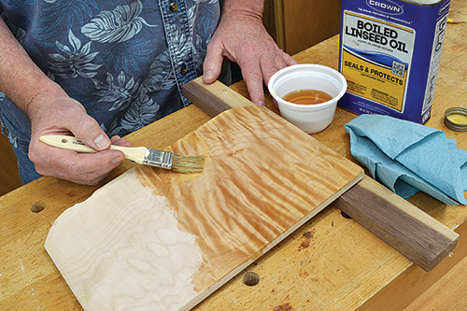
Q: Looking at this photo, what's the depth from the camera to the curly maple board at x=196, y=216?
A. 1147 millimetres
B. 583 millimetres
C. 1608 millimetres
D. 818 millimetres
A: B. 583 millimetres
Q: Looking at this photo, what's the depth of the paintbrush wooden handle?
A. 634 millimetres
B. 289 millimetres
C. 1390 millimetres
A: A. 634 millimetres
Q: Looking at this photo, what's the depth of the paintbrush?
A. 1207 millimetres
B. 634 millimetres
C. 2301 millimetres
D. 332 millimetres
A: B. 634 millimetres
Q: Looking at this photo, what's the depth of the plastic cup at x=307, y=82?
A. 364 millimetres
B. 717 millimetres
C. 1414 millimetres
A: B. 717 millimetres
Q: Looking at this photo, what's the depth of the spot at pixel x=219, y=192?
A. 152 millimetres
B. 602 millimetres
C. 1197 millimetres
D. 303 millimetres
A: B. 602 millimetres
